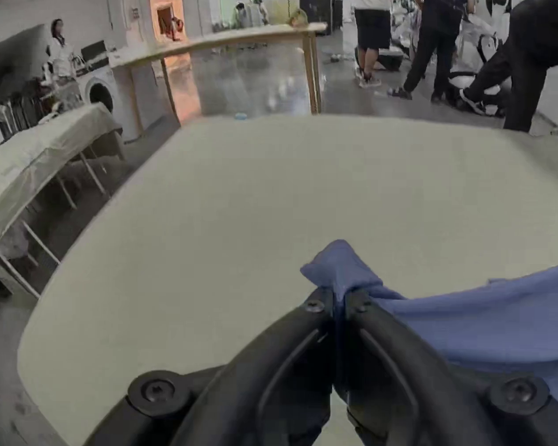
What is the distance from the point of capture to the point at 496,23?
3.420 ft

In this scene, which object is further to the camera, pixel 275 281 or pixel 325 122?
pixel 325 122

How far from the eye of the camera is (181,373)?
34.8 centimetres

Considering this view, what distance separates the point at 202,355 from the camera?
1.211 feet

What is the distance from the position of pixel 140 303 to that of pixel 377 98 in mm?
2490

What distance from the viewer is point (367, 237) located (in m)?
0.475

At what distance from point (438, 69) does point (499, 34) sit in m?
0.719

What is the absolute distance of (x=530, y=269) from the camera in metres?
0.323

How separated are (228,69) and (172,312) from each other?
182.63 inches

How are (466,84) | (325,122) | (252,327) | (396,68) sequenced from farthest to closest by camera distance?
(396,68) → (466,84) → (325,122) → (252,327)

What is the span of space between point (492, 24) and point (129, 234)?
2719 mm

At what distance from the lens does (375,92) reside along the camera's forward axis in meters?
2.245

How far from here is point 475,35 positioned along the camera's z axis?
1.337 meters

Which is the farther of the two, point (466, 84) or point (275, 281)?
point (466, 84)

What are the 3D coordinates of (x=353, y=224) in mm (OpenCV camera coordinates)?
(152, 6, 505)

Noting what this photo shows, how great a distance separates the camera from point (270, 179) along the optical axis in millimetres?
656

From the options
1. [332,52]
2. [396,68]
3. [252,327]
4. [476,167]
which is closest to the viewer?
[252,327]

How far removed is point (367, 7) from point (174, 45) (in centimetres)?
176.3

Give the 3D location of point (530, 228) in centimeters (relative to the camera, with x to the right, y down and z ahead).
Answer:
(56.8, 4.4, 37.9)

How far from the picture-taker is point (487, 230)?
0.416 meters

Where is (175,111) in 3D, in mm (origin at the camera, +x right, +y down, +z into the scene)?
(-1174, -1134, 2446)

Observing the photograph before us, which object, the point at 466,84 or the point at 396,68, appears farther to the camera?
the point at 396,68

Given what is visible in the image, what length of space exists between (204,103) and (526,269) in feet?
10.151
